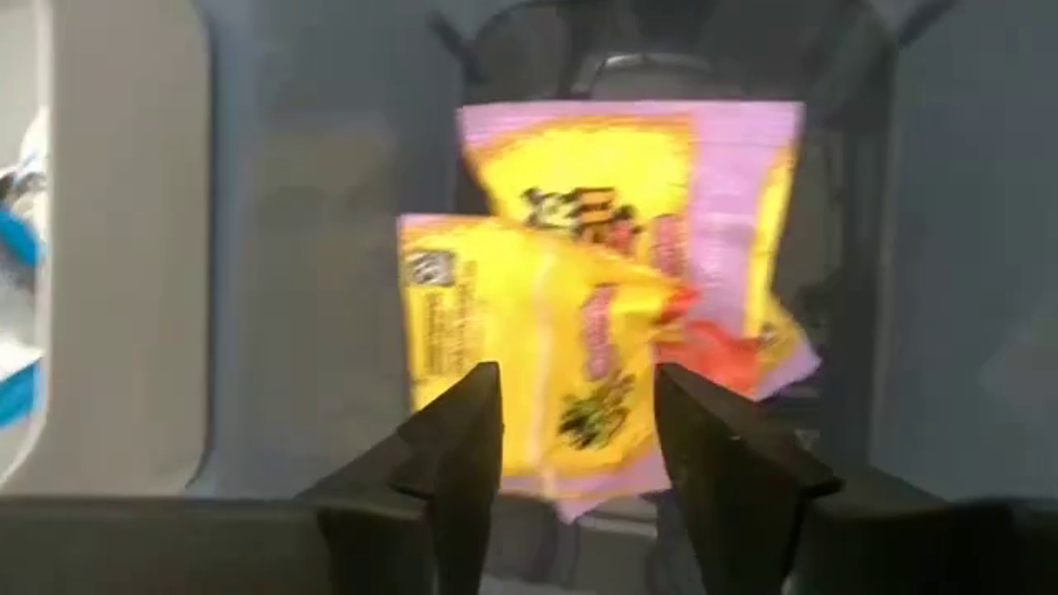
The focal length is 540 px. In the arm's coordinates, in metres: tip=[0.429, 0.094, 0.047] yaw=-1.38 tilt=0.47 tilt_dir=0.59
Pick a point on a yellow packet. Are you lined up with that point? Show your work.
Yellow packet: pixel (546, 372)
Going straight down, the gripper lands at: (592, 389)
Offset right in the image ≈ -0.011 m
Offset up in the image ≈ 0.004 m
Image right, in the arm's axes = (cos(yaw), sin(yaw)) = (cos(-1.38), sin(-1.38)) = (0.190, -0.982)
Image up, in the arm's axes = (-sin(yaw), cos(yaw)) = (0.982, 0.190)
Move = offset right × image right + offset up × image up = -0.011 × (0.190, -0.982) + 0.004 × (0.982, 0.190) = (0.002, 0.012) m
Goal = tip + move = (0.429, 0.094) + (0.002, 0.012) = (0.431, 0.106) m
Length of the move = √(0.002² + 0.012²) = 0.012 m
Lined up (within 0.02 m)? 0.012 < 0.02, so yes
